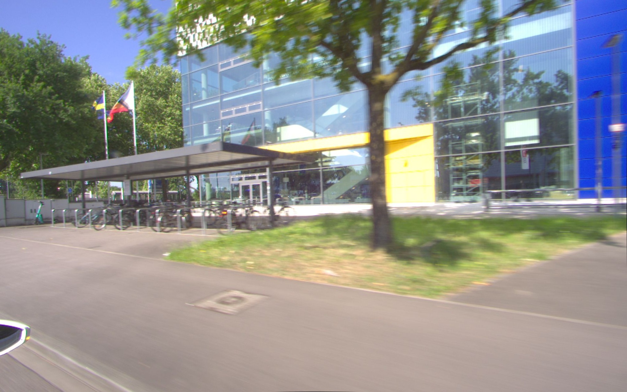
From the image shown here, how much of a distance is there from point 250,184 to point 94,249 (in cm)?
2196

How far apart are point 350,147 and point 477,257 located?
783 inches

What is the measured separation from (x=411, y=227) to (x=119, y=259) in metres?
7.72

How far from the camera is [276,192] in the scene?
12.6 m

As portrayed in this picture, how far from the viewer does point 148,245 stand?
9046 mm

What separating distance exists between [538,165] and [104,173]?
898 inches

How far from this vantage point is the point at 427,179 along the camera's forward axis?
70.6 feet

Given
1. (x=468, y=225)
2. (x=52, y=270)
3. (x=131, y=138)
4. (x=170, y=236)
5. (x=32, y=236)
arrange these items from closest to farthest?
1. (x=52, y=270)
2. (x=468, y=225)
3. (x=170, y=236)
4. (x=32, y=236)
5. (x=131, y=138)

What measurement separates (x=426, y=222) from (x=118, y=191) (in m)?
80.2

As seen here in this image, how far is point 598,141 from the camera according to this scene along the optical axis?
1698 centimetres

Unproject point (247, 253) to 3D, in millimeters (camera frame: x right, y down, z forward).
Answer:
(-1549, 1155, 7443)

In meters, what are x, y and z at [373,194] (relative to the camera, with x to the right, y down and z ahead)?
(1.25, -0.16, 6.76)

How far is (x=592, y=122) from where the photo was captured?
17.1m

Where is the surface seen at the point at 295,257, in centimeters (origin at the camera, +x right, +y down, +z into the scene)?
(-38, 113, 677)

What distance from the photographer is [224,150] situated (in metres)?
8.79

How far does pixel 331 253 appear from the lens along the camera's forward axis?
7.02 metres

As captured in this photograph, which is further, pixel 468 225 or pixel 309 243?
pixel 468 225

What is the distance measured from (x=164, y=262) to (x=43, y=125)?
15.8m

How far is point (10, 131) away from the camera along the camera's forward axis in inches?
648

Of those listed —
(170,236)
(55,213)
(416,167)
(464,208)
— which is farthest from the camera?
(416,167)

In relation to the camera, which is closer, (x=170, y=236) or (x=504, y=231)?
(x=504, y=231)

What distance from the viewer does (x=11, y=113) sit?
52.5ft

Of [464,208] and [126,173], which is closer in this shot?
[126,173]
